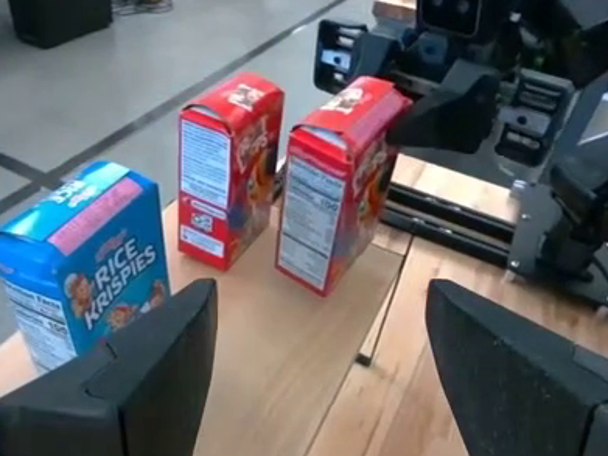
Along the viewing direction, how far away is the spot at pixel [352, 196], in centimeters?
28.0 cm
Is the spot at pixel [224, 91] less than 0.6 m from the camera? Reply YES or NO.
YES
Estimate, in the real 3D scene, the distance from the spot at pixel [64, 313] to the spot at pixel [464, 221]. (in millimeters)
567 mm
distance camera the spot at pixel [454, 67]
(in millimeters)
317 mm
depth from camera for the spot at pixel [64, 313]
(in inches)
8.6 in
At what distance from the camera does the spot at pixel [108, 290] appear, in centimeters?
24.0 cm
